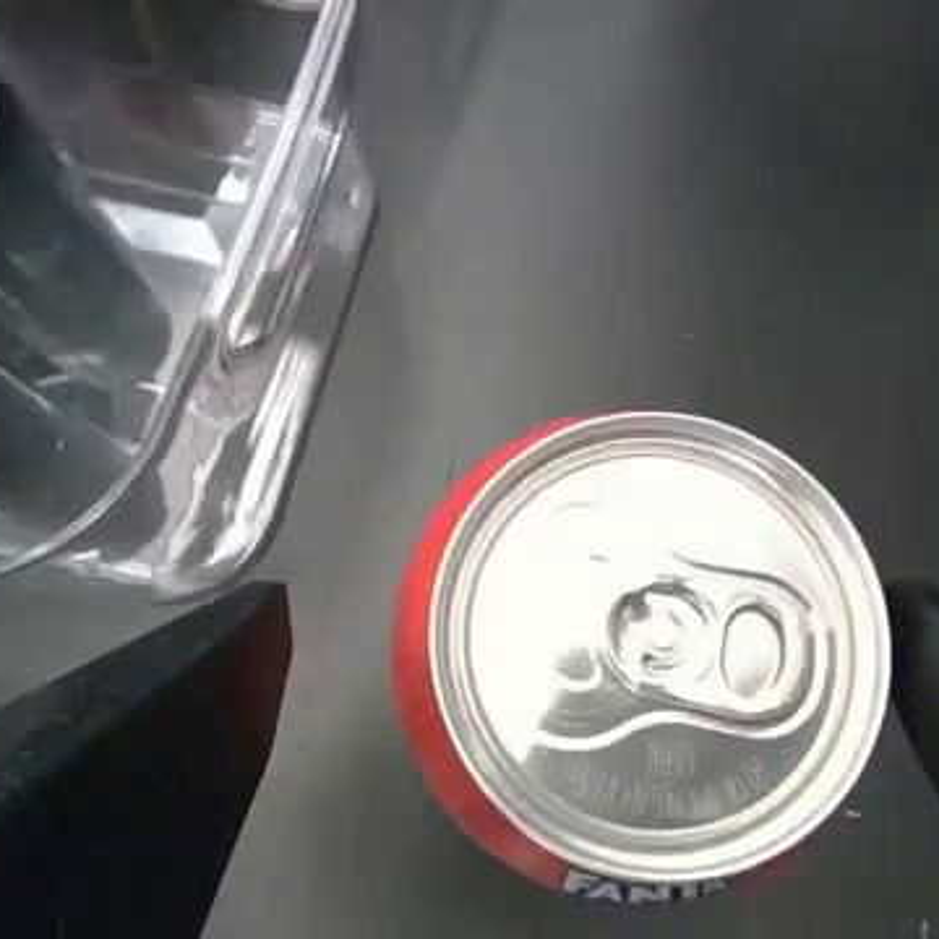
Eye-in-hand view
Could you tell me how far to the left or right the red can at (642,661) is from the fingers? 0.5 centimeters to the right
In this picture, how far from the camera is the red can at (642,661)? 9.8 centimeters
